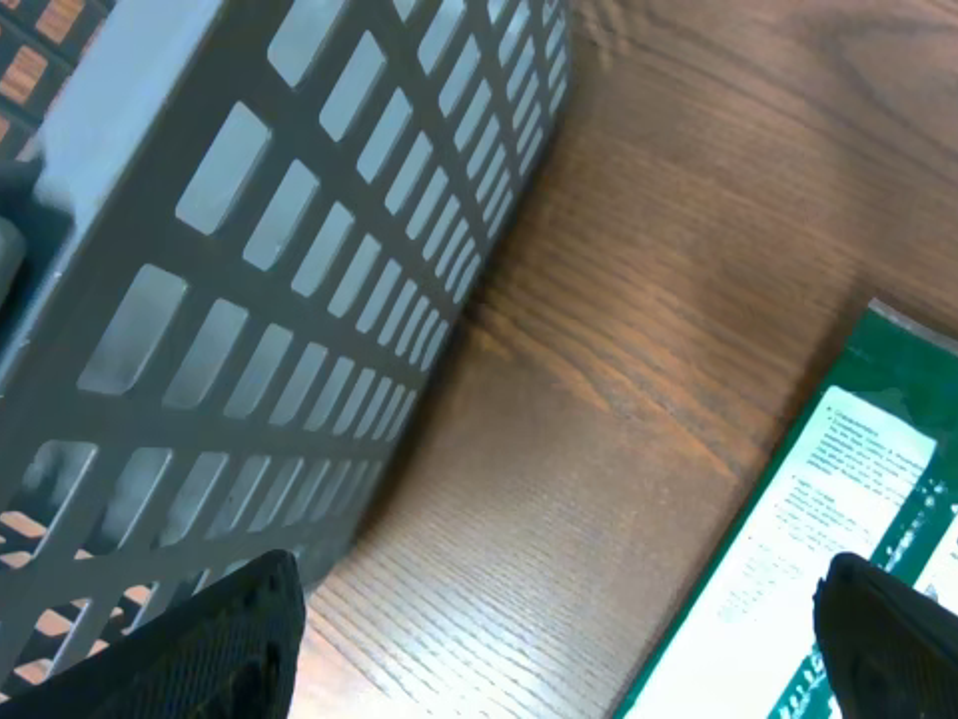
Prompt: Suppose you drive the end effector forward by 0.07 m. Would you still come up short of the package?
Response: Yes.

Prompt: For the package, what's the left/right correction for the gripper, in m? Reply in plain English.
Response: Approximately 0.169 m right.

